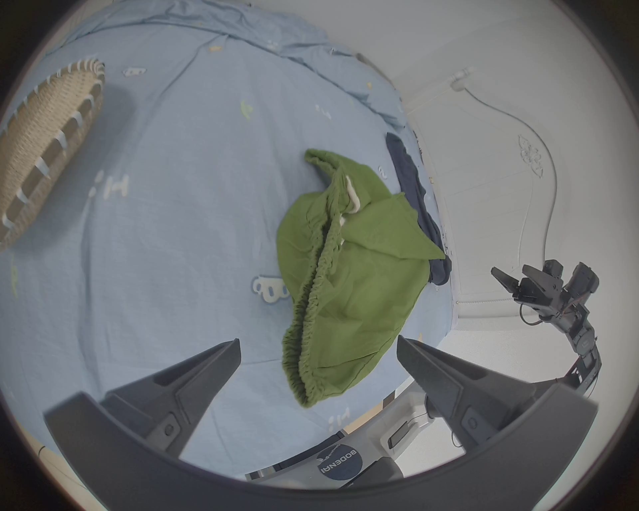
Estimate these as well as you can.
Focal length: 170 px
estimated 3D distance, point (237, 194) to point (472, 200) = 961 millimeters
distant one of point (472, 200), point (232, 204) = Point (472, 200)
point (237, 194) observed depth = 197 millimeters
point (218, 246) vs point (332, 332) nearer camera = Point (218, 246)
